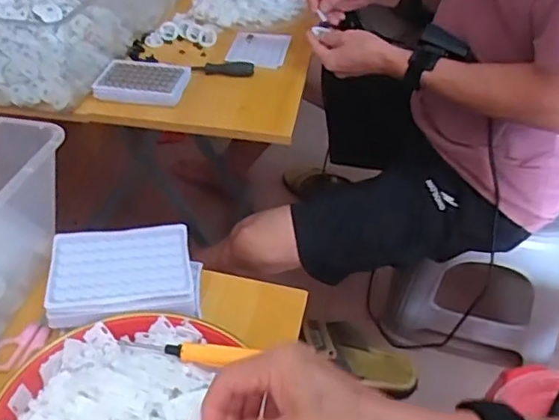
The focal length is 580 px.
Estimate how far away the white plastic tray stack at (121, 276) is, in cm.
55.6
